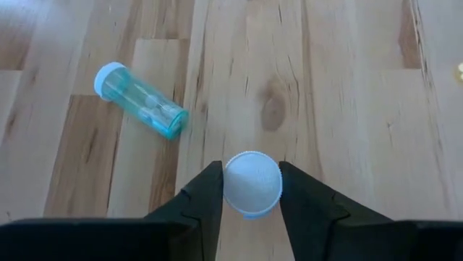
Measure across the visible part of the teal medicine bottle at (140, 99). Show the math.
Actual size ≈ 2.4 cm
Endpoints: (132, 114), (150, 85)
Size in pixels = √((150 - 132)² + (114 - 85)²) = 34 px
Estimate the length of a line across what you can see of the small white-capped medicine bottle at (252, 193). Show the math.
Actual size ≈ 2.8 cm
Endpoints: (252, 151), (252, 218)
Size in pixels = 218 - 151 = 67 px
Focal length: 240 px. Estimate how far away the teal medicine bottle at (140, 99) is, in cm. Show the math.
Depth = focal length × actual size / size in pixels = 240 × 2.4 / 34 = 16.9 cm
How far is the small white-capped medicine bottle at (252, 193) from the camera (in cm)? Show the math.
Depth = focal length × actual size / size in pixels = 240 × 2.8 / 67 = 10.0 cm
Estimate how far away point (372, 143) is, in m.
0.16
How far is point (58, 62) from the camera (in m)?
0.19
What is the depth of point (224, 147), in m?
0.17
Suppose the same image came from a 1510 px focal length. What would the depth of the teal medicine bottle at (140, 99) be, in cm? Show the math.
Depth = focal length × actual size / size in pixels = 1510 × 2.4 / 34 = 106.6 cm
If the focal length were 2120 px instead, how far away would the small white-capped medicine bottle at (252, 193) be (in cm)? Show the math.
Depth = focal length × actual size / size in pixels = 2120 × 2.8 / 67 = 88.6 cm
